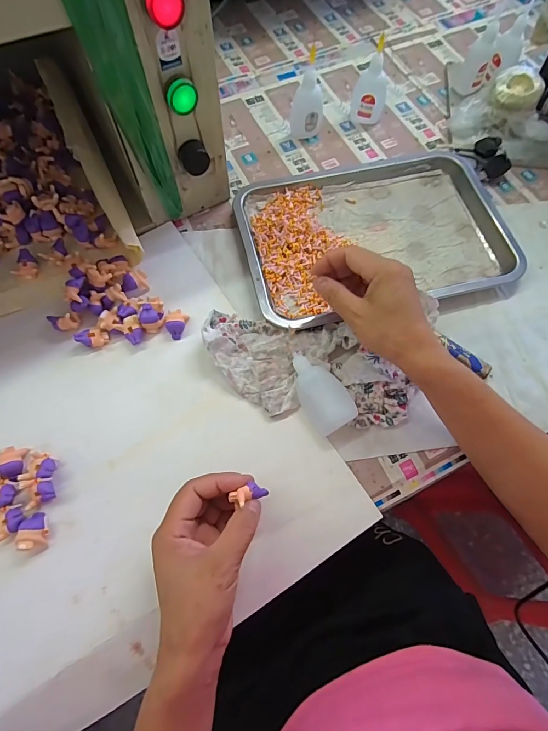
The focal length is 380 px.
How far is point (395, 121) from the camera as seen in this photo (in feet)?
1.811

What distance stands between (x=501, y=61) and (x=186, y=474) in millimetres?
693

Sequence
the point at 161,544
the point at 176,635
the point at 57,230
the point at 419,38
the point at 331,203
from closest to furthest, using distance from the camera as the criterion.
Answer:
the point at 176,635 < the point at 161,544 < the point at 57,230 < the point at 331,203 < the point at 419,38

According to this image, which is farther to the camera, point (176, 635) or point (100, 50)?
point (100, 50)

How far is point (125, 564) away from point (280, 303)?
0.968 feet

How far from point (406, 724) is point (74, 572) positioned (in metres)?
0.291

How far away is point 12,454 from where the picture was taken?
1.143 ft

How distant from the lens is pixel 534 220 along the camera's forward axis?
1.583 ft

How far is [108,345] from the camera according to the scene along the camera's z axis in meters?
0.408

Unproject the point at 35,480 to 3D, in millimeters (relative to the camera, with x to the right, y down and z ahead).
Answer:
(-212, 103, 337)

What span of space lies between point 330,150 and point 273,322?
295mm

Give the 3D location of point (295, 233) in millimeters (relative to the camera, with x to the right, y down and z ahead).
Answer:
(25, -156, 449)

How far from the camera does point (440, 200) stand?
491 mm

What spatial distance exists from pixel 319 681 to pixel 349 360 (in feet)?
1.024

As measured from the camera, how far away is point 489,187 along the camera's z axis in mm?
499

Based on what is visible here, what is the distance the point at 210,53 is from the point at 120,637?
0.504m

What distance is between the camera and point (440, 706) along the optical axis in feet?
0.972

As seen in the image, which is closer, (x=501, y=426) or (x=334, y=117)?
(x=501, y=426)

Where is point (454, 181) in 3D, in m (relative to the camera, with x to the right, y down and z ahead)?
(0.236, -0.241, 0.495)

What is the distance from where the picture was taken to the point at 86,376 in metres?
0.389

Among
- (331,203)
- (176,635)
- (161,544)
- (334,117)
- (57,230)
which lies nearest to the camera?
(176,635)

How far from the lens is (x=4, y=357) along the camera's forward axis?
0.388 metres
